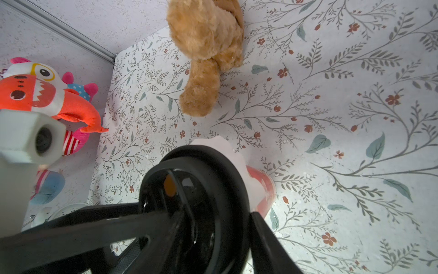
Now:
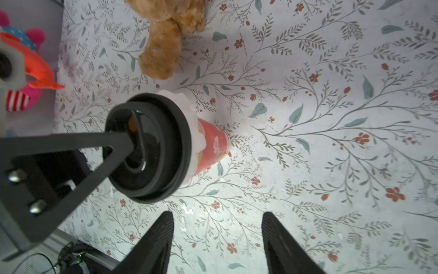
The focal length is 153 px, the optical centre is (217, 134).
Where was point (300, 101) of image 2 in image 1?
[379, 130]
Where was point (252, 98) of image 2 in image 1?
[307, 129]
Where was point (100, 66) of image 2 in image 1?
[140, 109]
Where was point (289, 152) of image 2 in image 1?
[377, 199]
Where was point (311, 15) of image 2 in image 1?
[371, 32]
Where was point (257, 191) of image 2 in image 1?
[334, 255]
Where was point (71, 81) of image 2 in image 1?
[114, 124]
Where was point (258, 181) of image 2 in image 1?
[333, 240]
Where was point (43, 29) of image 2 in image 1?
[97, 83]
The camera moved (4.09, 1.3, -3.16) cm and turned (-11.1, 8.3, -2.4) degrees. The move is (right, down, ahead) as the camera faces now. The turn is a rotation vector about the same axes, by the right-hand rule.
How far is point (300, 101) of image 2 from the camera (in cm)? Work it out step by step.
Same point in image 1: (379, 130)
Lens distortion: small
Corrected for the turn = (379, 130) rotated by (11.1, -8.3, 2.4) degrees = (341, 108)
Disparity in x = 341 - 300 = 41 px
Pixels from centre = 341 - 217 = 124 px
Depth = (focal length × move right - pixels from centre × move ahead) / disparity = (153 × 4.09 - 124 × (-3.16)) / 41 = (625.77 - (-391.84)) / 41 = 1017.61 / 41 = 24.8 cm
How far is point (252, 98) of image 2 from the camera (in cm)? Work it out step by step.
Same point in image 1: (307, 129)
Lens distortion: small
Corrected for the turn = (307, 129) rotated by (11.1, -8.3, 2.4) degrees = (282, 103)
Disparity in x = 282 - 252 = 30 px
Pixels from centre = 282 - 217 = 65 px
Depth = (focal length × move right - pixels from centre × move ahead) / disparity = (153 × 4.09 - 65 × (-3.16)) / 30 = (625.77 - (-205.4)) / 30 = 831.17 / 30 = 27.7 cm
